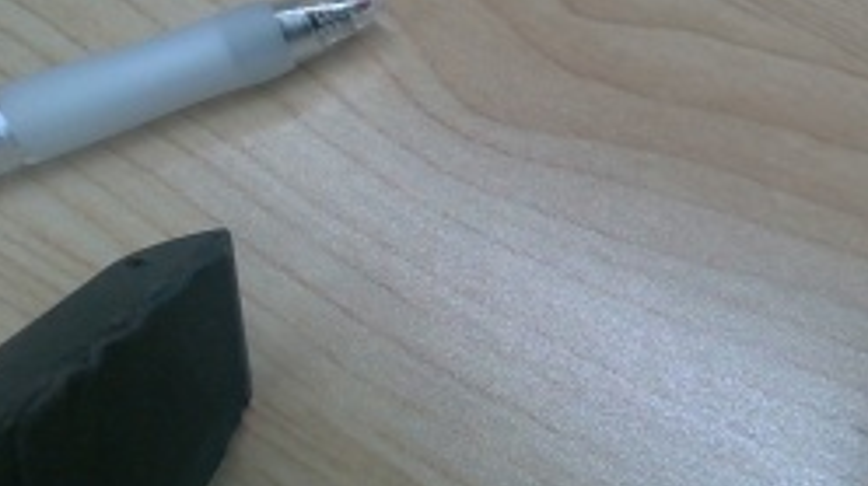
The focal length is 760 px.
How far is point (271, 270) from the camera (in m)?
0.104
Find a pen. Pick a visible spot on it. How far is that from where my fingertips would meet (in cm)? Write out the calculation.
Where the fingertips would meet: pixel (607, 270), depth ≈ 11.2 cm
Pen: pixel (71, 99), depth ≈ 10.7 cm
Forward = object depth - fingertip depth = 10.7 - 11.2 = -0.5 cm
Right of the fingertips ≈ -7.6 cm
Down from the fingertips ≈ -2.5 cm
Total distance = √(forward² + right² + down²) = √((-0.5)² + (-7.6)² + (-2.5)²) = 8.0 cm
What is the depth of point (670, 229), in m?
0.107
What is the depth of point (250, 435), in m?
0.095
